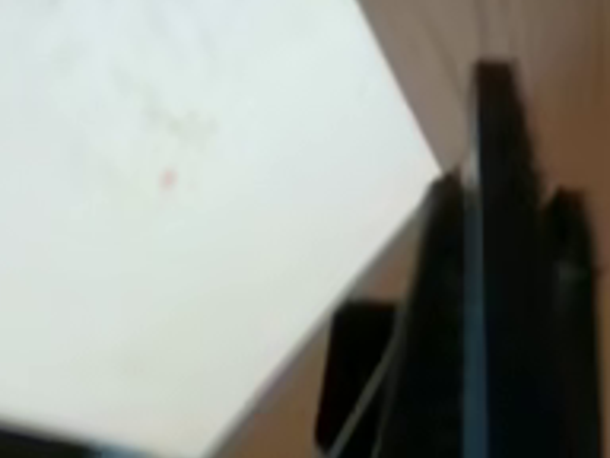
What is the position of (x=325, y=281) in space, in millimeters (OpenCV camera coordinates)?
(22, 46, 906)

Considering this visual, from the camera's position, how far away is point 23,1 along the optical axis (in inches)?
18.76

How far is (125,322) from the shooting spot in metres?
0.715

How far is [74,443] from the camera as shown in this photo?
0.784m

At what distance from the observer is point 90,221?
0.614 meters

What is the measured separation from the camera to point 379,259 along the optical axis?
960 millimetres

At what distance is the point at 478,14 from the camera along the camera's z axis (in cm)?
51.3

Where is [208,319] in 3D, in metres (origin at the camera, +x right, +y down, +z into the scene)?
(-0.069, 0.069, 0.794)

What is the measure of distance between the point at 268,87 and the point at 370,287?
1.106 feet

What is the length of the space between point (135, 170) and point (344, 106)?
0.185 m

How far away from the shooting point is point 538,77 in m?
0.525

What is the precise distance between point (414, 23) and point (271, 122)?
0.125 m

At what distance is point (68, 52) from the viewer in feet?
1.689

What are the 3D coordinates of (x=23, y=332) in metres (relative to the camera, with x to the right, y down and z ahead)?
(-0.164, 0.062, 0.641)

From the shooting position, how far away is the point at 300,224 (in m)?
0.804
